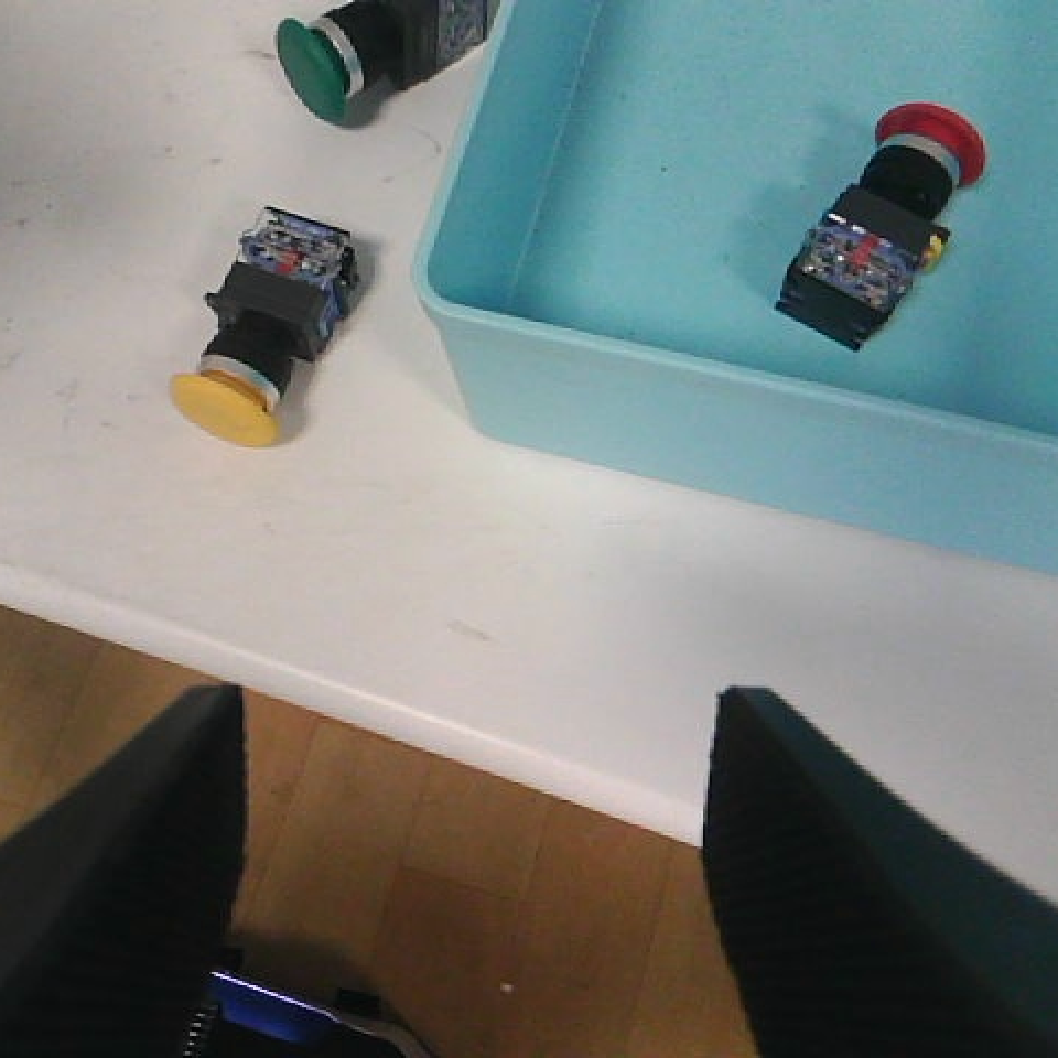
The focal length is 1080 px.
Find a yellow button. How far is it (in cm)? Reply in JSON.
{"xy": [214, 402], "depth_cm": 35.2}
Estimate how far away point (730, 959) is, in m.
0.096
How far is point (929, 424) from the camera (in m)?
0.264
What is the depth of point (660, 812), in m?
0.335
